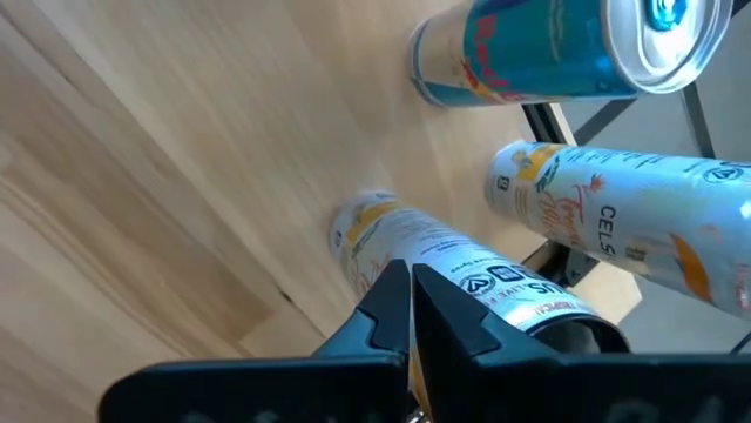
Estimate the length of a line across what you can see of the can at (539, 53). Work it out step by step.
Real span: about 13.9 cm
Edge pixels: (408, 53), (712, 53)
Apparent span = 712 - 408 = 304 px
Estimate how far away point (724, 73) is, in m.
1.639
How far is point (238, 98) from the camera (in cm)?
20.0
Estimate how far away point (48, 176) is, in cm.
21.5
